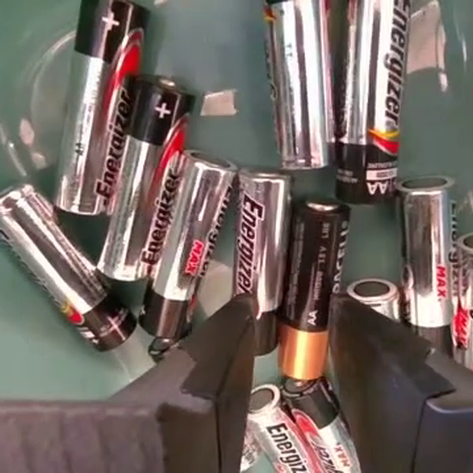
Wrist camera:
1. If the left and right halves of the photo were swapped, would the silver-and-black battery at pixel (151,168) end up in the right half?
Yes
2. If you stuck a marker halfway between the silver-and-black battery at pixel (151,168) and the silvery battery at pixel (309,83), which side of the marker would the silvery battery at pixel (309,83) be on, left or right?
Right
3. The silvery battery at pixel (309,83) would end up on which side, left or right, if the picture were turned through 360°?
Right
